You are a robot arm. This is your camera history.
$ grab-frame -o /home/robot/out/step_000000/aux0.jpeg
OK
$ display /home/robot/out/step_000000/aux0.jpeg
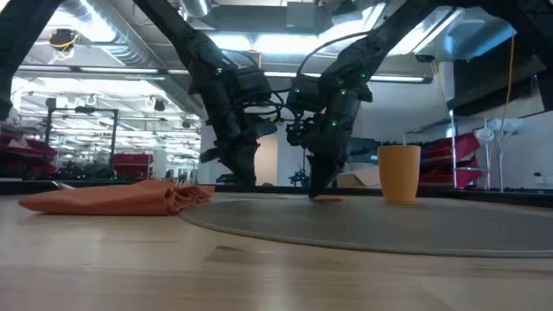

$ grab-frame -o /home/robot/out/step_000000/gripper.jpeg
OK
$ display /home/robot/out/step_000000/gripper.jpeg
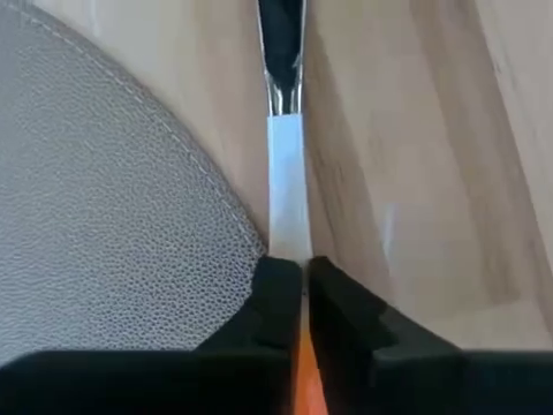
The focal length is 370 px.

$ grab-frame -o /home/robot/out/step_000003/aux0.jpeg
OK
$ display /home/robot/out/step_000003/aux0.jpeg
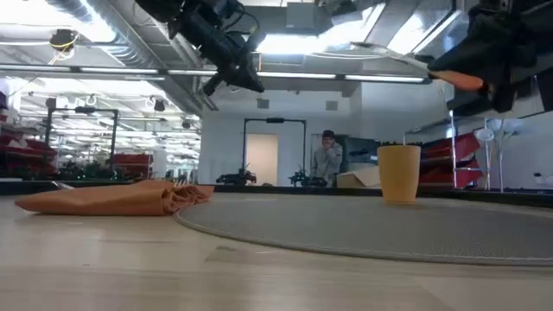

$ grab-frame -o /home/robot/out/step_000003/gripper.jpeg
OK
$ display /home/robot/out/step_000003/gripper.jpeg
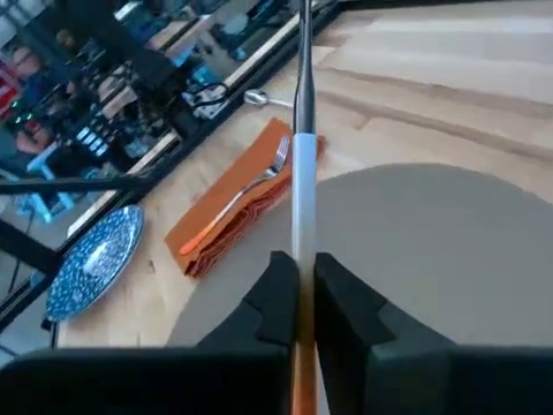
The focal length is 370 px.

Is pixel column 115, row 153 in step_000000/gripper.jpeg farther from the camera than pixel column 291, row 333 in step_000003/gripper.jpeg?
Yes.
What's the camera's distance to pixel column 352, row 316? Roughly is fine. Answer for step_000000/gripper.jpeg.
~68 millimeters.
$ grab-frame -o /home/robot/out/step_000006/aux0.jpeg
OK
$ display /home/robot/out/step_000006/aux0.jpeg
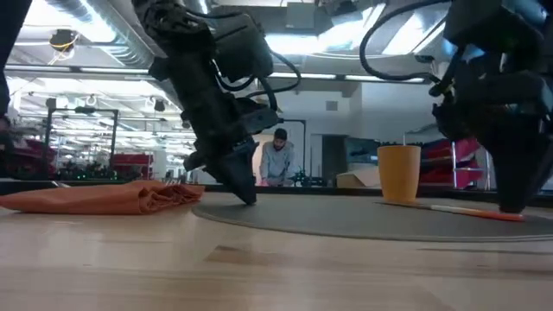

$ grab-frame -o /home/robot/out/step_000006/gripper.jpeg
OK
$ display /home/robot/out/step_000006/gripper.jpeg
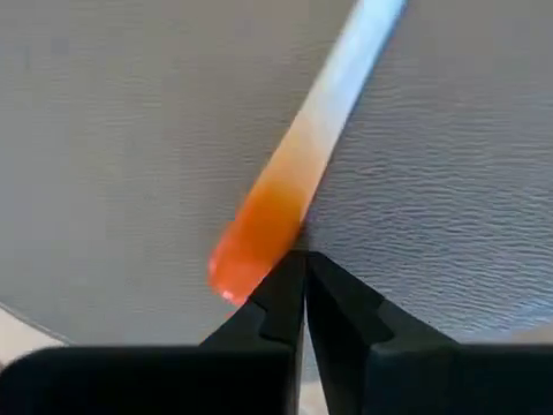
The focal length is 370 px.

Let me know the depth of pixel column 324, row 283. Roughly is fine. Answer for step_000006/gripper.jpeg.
~84 millimeters.
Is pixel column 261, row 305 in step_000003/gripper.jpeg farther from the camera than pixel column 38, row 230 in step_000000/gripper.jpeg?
No.
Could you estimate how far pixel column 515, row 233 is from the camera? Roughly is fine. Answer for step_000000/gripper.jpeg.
~103 millimeters.
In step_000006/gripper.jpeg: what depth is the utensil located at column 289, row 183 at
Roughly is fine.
~103 millimeters.
